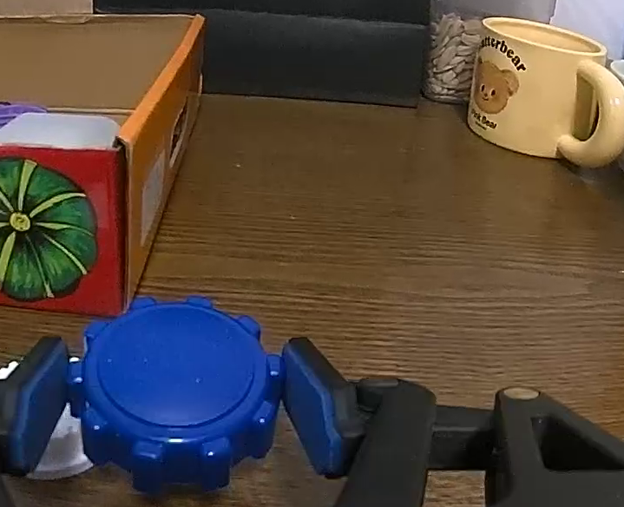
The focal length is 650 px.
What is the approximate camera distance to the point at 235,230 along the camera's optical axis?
0.302m

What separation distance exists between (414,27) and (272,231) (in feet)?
0.781

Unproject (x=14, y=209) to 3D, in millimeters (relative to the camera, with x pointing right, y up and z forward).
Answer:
(-101, 14, 204)

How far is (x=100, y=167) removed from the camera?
0.648 ft

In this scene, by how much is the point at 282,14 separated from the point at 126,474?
1.205 feet

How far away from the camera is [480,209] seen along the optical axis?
1.132ft

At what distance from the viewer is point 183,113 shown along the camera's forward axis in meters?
0.329

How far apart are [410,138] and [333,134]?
54 millimetres

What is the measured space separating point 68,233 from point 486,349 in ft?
0.530

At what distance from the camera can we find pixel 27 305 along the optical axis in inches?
8.98

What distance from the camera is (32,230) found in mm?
209

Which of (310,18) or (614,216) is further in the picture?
(310,18)

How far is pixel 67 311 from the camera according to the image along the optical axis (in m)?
0.231

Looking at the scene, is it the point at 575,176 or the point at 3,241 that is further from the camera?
the point at 575,176

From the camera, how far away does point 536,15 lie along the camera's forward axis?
466 mm

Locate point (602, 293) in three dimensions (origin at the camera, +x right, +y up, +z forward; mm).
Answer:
(140, -21, 286)

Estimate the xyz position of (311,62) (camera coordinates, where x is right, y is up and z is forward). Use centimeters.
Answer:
(0.2, 14.1, 46.8)

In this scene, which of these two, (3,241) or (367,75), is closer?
(3,241)

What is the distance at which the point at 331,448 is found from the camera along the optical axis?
10.1 cm

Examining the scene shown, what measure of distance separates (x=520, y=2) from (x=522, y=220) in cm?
21.5

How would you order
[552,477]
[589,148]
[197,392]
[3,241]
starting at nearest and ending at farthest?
[552,477] → [197,392] → [3,241] → [589,148]

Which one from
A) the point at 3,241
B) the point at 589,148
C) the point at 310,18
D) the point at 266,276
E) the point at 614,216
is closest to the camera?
the point at 3,241

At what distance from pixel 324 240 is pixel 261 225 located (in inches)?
1.24
